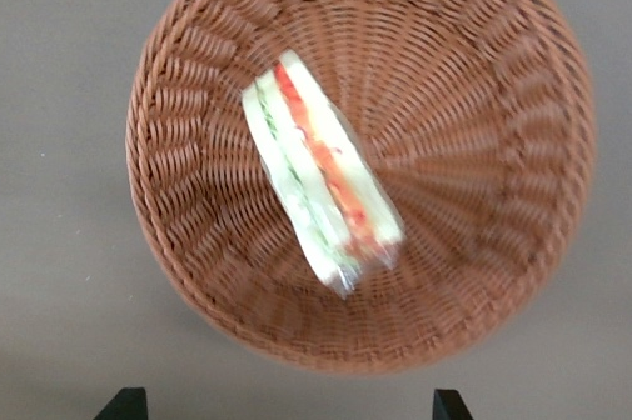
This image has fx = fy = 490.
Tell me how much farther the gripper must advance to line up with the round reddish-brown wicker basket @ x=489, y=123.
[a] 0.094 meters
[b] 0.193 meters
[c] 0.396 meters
b

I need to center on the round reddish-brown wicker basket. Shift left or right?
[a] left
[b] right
b

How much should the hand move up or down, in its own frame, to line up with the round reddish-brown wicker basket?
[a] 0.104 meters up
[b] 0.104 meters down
a

